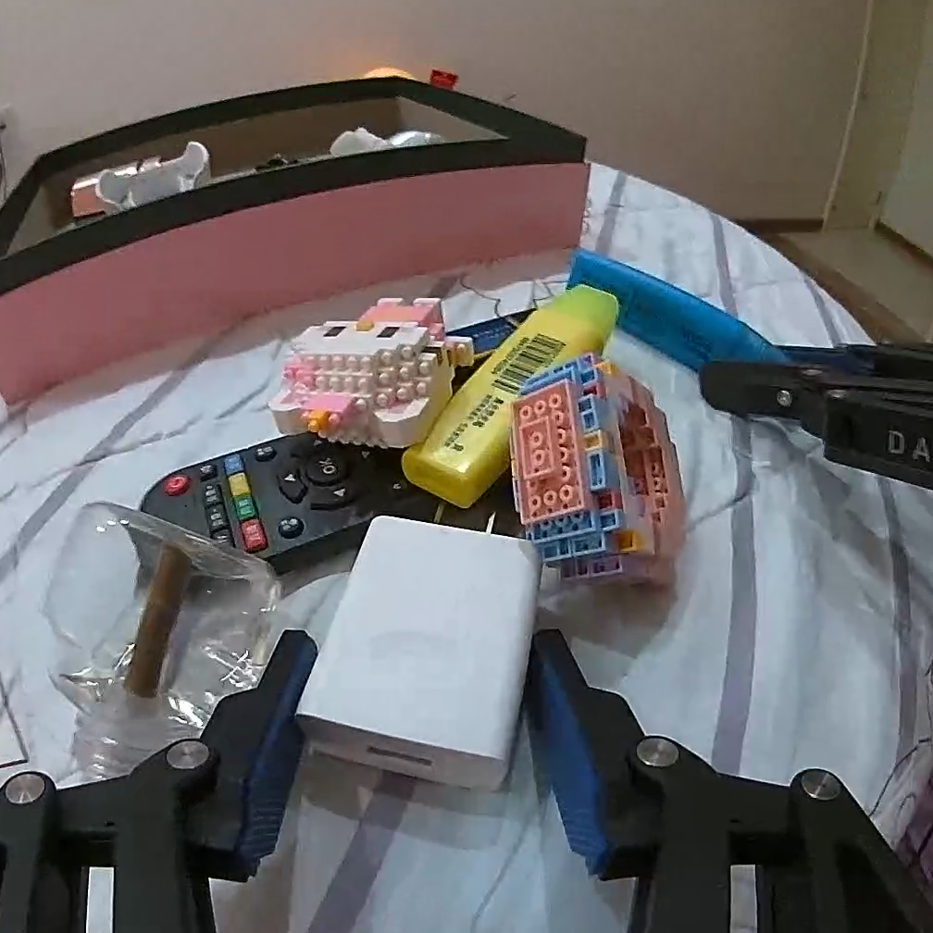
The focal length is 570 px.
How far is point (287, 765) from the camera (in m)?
0.086
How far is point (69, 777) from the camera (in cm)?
10.0
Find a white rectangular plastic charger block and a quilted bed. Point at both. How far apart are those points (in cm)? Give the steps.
White rectangular plastic charger block: pixel (429, 648), depth: about 10.2 cm
Quilted bed: pixel (754, 629), depth: about 12.2 cm
Offset across the image: about 8.3 cm
Depth offset = 12.2 - 10.2 = 2.0 cm
Distance = sqrt(offset across the image^2 + depth offset^2) = sqrt(8.3^2 + 2.0^2) = 8.5 cm
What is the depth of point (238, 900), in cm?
8.6
